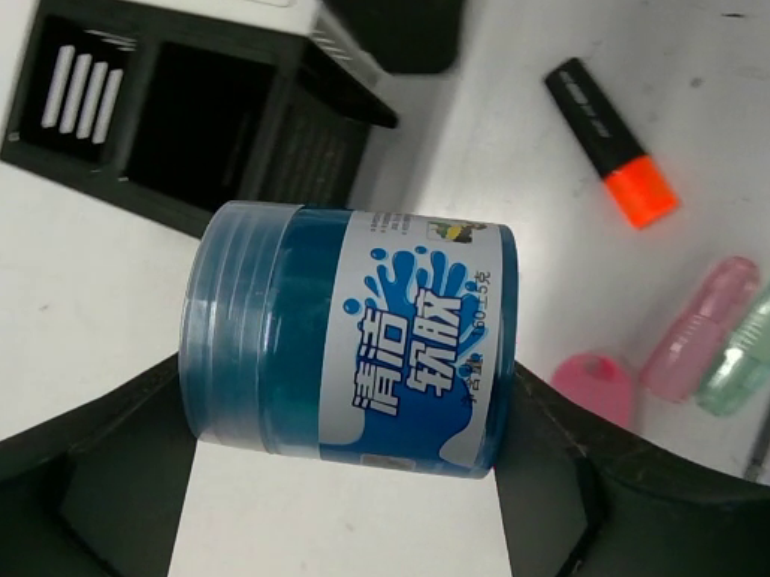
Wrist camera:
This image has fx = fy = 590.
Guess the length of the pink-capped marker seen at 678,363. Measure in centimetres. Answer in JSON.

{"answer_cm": 8.5}

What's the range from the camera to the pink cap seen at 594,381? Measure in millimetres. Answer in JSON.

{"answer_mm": 306}

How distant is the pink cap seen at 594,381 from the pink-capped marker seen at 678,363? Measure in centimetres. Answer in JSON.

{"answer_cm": 5.1}

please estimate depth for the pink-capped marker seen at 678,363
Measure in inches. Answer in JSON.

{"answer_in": 12.4}

